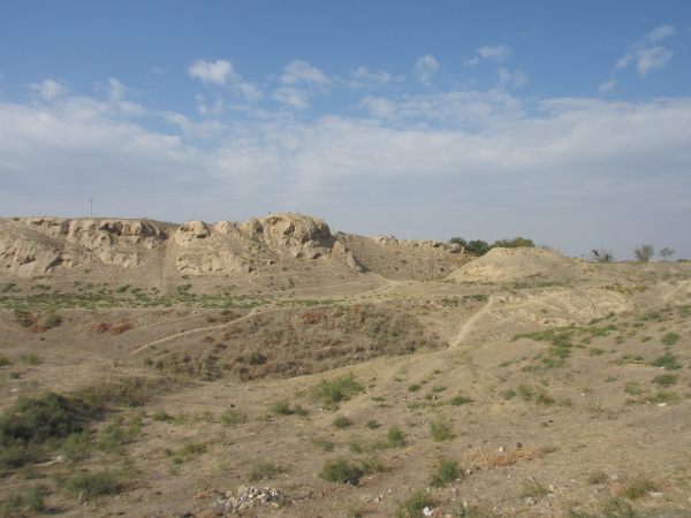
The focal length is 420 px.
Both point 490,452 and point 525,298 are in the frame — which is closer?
point 490,452

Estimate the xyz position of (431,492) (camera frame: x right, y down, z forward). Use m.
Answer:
(1.64, 4.46, 8.12)

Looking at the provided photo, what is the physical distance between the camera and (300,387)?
19.9 metres

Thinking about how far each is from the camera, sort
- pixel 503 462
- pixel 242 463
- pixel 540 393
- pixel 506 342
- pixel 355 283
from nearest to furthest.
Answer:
pixel 503 462
pixel 242 463
pixel 540 393
pixel 506 342
pixel 355 283

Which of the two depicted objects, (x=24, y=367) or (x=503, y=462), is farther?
(x=24, y=367)

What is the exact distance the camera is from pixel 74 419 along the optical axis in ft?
45.6

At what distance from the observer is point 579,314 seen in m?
27.3

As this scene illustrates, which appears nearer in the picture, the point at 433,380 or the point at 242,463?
the point at 242,463

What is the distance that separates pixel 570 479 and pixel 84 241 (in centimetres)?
4283

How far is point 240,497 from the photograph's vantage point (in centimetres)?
859

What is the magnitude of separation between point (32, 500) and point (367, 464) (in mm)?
6853

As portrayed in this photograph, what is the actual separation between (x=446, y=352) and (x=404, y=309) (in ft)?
28.5

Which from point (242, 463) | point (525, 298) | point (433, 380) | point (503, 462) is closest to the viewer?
point (503, 462)

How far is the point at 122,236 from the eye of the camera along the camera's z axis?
4106 centimetres

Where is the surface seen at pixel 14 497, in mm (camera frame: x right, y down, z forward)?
(-6697, 4833, 8578)

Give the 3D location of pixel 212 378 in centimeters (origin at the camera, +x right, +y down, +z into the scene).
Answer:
(-671, 601, 2139)

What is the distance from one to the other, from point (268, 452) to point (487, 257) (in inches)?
1605

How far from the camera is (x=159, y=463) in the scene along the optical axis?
11.1 m

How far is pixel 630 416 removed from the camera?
10602mm

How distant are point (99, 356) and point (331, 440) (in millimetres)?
15386

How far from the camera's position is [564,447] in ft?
31.1

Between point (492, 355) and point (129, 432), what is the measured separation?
14.4 meters

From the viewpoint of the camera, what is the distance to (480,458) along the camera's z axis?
9.48m
